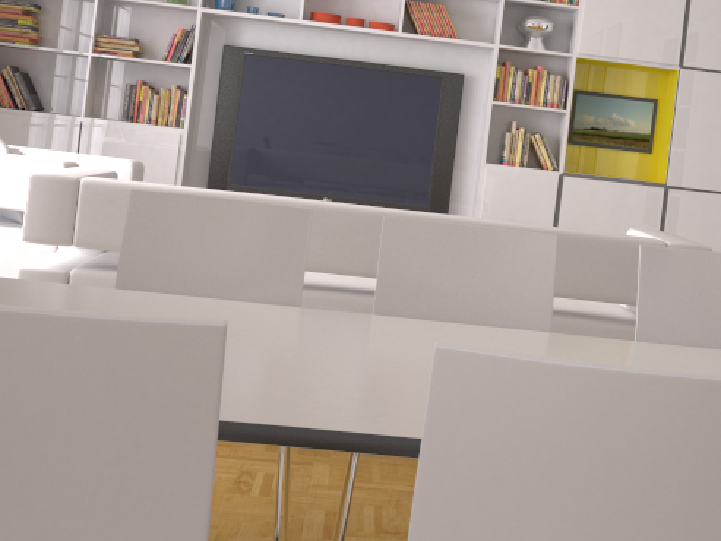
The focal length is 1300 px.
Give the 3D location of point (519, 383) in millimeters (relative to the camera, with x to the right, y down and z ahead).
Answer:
(176, 125, 1438)

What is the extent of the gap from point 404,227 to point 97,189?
1848 millimetres

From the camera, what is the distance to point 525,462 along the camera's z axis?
1.48 meters

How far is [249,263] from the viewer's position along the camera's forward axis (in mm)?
3459

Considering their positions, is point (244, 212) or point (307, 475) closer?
point (244, 212)

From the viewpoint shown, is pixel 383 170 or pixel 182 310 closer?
pixel 182 310

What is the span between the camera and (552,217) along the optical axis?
8787 millimetres

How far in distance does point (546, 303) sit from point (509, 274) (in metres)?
0.13

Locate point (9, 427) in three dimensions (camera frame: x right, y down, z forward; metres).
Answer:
(-0.37, 0.17, 1.47)

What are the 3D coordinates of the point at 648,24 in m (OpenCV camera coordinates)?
(1.97, -1.68, 8.64)

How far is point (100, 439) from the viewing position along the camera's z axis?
4.87ft

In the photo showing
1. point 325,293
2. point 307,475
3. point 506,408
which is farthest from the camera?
point 325,293

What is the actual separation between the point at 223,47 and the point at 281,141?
0.76m

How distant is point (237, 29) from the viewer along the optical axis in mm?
8950

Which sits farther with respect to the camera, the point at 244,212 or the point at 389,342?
the point at 244,212

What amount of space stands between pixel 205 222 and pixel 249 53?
18.3 ft

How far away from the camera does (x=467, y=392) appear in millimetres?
1460

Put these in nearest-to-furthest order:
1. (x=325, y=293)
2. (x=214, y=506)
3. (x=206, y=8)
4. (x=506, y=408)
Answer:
(x=506, y=408), (x=214, y=506), (x=325, y=293), (x=206, y=8)

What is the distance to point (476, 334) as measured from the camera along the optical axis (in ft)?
9.66

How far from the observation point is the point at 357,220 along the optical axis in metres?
4.97

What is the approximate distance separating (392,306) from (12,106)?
597 cm

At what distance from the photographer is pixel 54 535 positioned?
152 centimetres

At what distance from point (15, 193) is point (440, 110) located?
347 centimetres
